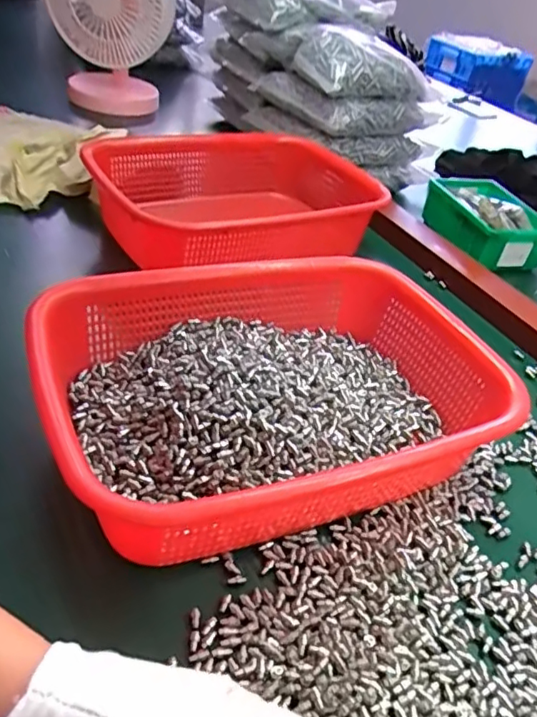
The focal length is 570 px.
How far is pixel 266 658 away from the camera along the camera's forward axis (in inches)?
10.70

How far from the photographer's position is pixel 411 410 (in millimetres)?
426

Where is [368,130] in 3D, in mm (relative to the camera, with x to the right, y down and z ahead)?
(128, -290, 737)

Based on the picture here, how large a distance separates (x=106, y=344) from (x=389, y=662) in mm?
270

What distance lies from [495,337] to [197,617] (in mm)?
398

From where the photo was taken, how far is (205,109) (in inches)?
57.55

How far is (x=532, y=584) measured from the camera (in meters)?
0.33

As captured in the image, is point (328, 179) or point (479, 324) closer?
point (479, 324)

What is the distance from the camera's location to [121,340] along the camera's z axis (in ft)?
1.36

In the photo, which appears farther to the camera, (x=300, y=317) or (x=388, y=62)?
(x=388, y=62)

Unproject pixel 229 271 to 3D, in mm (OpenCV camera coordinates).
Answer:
(-29, -65, 433)

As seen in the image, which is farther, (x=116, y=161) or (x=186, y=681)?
(x=116, y=161)

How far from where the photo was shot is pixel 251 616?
288 mm

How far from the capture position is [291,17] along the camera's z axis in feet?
2.43

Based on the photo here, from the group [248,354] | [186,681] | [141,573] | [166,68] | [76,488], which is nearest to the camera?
[186,681]

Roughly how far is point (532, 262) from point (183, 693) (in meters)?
0.63

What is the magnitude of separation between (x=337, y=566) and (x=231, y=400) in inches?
4.52

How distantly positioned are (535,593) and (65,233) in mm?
579

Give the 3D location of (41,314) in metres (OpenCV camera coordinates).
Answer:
(-0.139, -0.027, 0.353)

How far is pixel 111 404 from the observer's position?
1.218ft

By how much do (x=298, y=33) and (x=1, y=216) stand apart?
0.43 metres

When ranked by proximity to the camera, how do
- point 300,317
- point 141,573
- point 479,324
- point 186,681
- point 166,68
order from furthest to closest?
1. point 166,68
2. point 479,324
3. point 300,317
4. point 141,573
5. point 186,681

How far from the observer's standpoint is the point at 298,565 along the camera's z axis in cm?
31.6
